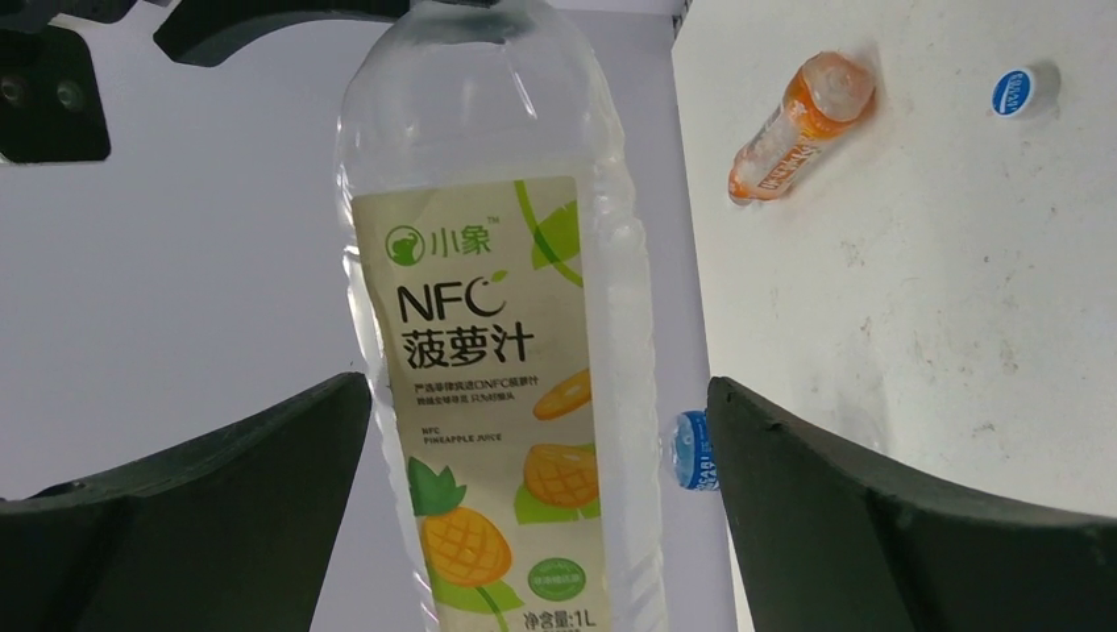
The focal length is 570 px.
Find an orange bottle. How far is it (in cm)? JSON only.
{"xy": [831, 88], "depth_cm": 46.3}
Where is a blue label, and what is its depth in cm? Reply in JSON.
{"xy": [1013, 86], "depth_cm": 33.3}
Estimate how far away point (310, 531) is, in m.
0.116
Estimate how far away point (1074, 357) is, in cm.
31.5
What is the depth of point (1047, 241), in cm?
32.8
